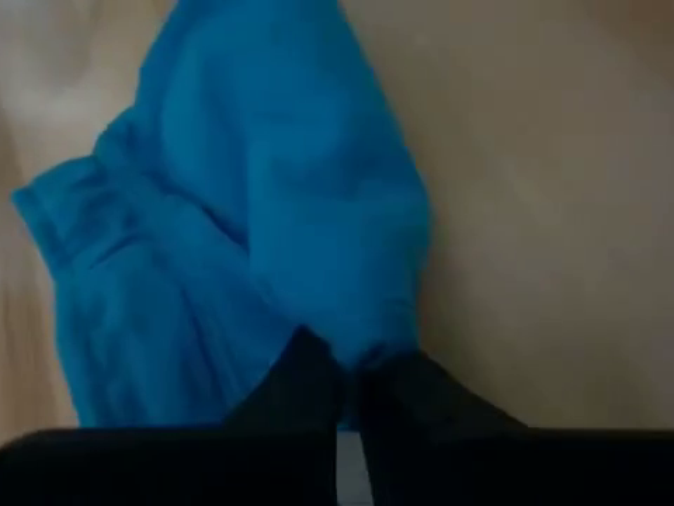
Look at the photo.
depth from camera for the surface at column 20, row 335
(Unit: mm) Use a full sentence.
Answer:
Looking through the camera, the surface at column 20, row 335 is about 208 mm away.
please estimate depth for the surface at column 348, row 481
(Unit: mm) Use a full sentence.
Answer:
The surface at column 348, row 481 appears at a camera distance of 124 mm.
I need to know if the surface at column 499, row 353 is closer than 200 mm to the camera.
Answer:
Yes
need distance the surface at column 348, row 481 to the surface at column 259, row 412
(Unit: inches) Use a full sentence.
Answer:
Between the surface at column 348, row 481 and the surface at column 259, row 412, the distance is 3.0 in.
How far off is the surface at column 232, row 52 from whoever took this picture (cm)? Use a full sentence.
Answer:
From the viewpoint of this photo, the surface at column 232, row 52 is 15.7 cm away.
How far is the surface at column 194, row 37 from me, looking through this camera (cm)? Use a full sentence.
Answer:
The camera is separated from the surface at column 194, row 37 by 16.7 cm.
